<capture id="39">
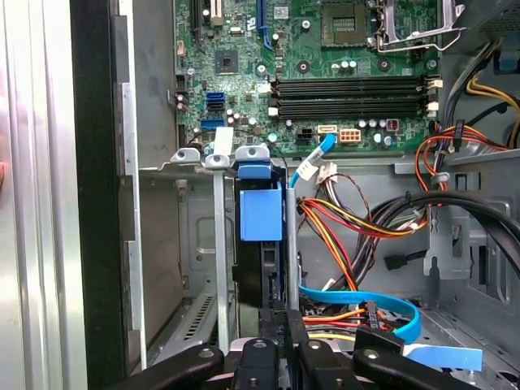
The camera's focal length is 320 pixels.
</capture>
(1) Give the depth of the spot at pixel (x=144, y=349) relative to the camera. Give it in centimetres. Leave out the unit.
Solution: 15.9
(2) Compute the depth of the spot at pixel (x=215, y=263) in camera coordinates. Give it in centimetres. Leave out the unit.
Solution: 32.3
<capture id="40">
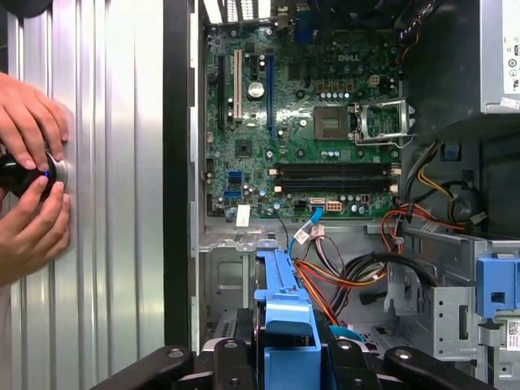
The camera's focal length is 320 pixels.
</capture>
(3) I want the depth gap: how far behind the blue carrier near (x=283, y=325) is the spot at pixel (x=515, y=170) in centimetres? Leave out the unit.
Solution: 23.2
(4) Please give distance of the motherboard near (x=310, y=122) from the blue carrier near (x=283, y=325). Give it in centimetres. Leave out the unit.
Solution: 32.6
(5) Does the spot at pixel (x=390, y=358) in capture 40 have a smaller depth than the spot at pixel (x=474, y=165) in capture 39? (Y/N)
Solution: Y.
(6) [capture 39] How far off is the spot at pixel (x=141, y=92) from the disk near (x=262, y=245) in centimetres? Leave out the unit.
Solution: 14.8
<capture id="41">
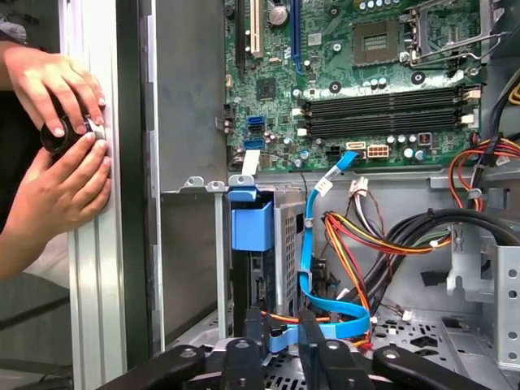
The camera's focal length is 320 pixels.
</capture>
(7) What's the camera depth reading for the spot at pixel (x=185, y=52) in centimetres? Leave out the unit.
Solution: 29.2
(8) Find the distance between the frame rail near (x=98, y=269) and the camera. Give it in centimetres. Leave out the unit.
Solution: 45.6
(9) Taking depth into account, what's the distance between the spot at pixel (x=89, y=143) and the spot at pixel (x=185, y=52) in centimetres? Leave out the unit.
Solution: 20.5
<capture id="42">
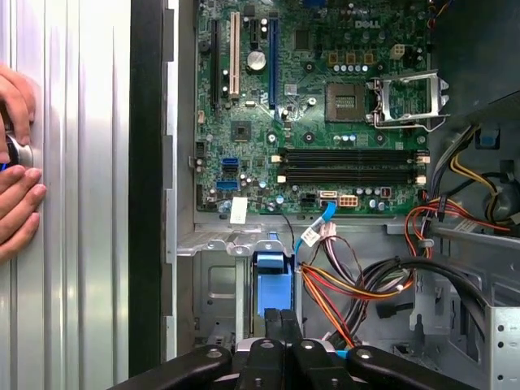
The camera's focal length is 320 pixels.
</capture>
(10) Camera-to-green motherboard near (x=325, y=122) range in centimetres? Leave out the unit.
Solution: 34.1
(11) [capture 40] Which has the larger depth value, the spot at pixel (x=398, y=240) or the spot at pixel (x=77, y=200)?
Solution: spot at pixel (x=77, y=200)
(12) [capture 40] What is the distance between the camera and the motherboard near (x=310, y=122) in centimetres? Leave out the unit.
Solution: 40.4
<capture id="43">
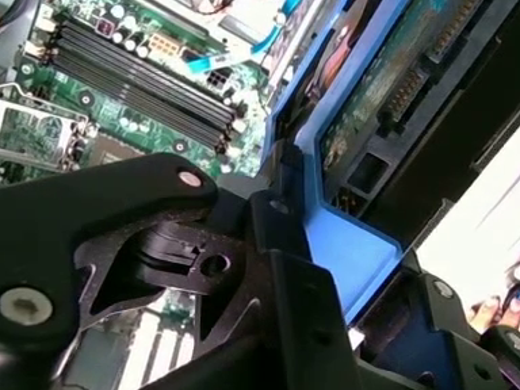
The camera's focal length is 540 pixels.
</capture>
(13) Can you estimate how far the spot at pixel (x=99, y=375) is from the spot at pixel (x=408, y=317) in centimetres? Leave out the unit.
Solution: 34.8
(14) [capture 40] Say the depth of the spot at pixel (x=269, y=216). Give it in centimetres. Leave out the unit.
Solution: 40.7
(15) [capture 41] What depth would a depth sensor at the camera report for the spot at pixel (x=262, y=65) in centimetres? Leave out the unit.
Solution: 34.3
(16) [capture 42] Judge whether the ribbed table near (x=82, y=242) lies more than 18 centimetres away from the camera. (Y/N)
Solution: Y.
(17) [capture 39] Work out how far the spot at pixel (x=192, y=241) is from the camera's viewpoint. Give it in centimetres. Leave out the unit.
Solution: 32.2
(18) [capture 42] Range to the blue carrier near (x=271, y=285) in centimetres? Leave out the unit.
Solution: 20.2
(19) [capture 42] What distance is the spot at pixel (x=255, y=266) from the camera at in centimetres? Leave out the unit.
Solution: 20.6
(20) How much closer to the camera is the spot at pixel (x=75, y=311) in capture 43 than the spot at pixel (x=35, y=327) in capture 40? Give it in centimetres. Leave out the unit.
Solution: 35.8
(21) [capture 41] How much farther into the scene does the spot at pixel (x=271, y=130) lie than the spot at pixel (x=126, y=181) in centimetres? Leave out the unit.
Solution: 12.9
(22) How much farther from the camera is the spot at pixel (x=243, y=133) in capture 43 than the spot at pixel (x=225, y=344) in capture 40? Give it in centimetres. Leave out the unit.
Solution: 30.1
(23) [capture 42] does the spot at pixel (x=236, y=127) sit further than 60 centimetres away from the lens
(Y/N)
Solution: N.
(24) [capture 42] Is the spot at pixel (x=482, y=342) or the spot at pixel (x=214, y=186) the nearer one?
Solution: spot at pixel (x=482, y=342)
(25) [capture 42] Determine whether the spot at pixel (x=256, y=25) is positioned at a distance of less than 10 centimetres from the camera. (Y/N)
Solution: N.
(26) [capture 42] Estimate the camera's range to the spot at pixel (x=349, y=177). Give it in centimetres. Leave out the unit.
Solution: 33.5
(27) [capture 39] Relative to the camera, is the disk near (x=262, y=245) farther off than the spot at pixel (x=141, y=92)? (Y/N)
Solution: N.
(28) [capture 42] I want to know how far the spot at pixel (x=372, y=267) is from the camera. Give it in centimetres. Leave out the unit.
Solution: 31.3
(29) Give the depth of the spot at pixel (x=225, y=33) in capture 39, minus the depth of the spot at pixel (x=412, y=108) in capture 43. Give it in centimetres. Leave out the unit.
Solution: 17.1
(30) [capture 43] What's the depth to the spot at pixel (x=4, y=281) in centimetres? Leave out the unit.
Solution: 7.0
